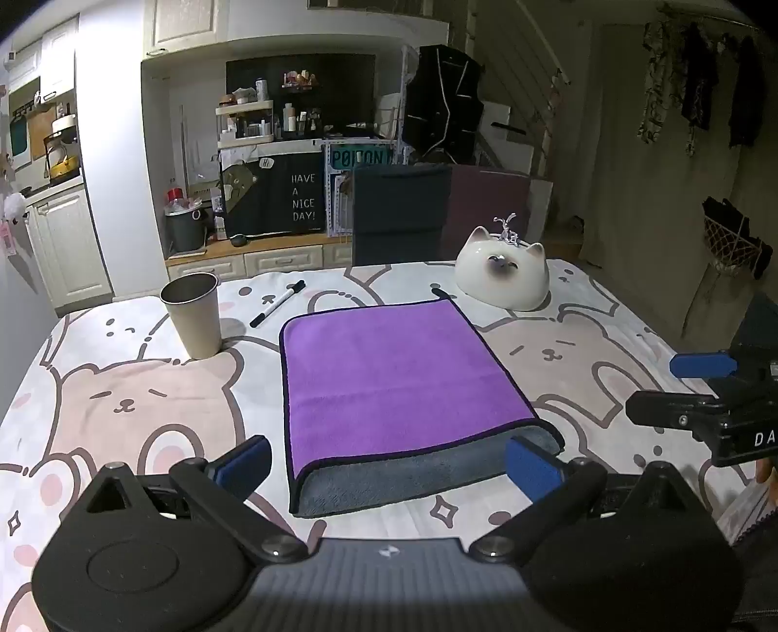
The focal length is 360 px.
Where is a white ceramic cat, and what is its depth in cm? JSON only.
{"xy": [503, 275], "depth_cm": 58.6}
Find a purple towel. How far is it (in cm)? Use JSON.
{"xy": [394, 375], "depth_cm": 47.0}
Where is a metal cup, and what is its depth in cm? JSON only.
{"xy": [192, 316], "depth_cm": 42.4}
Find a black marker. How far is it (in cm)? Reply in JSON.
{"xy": [277, 304], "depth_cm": 59.0}
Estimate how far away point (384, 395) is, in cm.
44.1
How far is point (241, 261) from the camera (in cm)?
204.2
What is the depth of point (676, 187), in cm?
171.4
